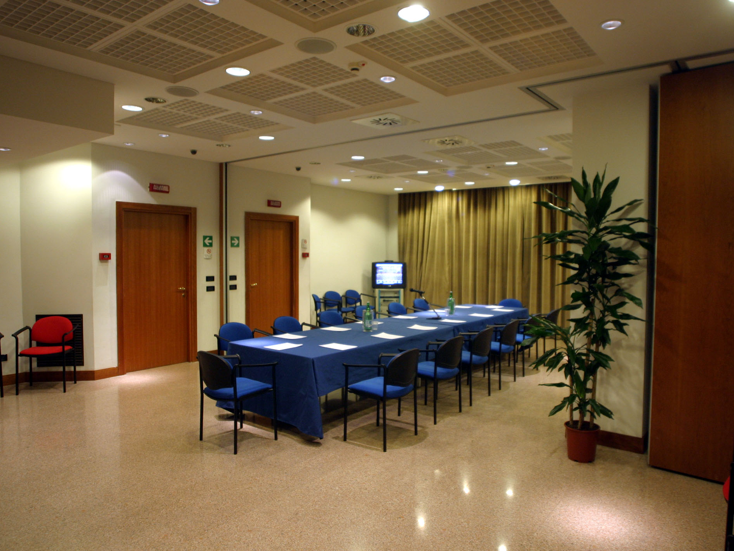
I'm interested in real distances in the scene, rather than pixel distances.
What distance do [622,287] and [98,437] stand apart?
4587 millimetres

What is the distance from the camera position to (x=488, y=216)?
1021cm

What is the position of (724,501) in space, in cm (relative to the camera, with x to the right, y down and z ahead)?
(238, 150, 323)

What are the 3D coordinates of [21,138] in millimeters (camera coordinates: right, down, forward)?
(-2905, -1152, 4303)

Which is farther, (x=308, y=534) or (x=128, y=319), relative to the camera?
(x=128, y=319)

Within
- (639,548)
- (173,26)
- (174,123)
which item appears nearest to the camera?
(639,548)

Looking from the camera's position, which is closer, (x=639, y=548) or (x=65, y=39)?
(x=639, y=548)

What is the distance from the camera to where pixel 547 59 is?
3576mm

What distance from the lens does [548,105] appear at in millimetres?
4540

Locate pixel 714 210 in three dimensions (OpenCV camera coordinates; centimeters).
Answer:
(242, -45, 339)

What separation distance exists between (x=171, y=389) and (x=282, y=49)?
4.20m

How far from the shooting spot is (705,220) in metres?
3.42

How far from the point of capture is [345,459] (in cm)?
389

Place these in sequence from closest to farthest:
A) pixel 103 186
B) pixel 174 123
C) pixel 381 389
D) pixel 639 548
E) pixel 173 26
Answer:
pixel 639 548 < pixel 173 26 < pixel 381 389 < pixel 174 123 < pixel 103 186

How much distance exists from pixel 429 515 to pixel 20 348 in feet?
18.4

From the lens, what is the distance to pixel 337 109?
4936 mm

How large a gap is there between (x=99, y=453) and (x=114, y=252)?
3.21 m

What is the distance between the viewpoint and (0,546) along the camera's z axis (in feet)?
9.19

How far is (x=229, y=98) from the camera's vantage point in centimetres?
456

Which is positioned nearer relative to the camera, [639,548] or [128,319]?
[639,548]

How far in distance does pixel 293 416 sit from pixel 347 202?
22.7ft

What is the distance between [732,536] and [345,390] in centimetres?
288

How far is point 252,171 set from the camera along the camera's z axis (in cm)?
810
